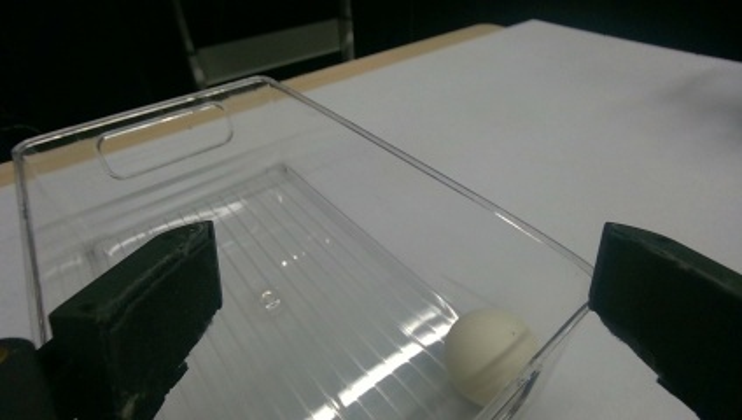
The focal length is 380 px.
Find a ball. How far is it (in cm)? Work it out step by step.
Position in the image: (489, 352)
Endpoints: (452, 384), (515, 317)
Size in the image = sqrt((515 - 452)^2 + (384 - 317)^2) = 92 px
Actual size: about 3.8 cm
Depth = focal length * actual size / size in the image = 380 * 3.8 / 92 = 15.7 cm
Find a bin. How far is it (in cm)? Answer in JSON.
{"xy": [289, 289], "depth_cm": 22.2}
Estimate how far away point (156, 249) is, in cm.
7.2
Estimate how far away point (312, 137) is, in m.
0.287
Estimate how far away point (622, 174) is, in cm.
30.6
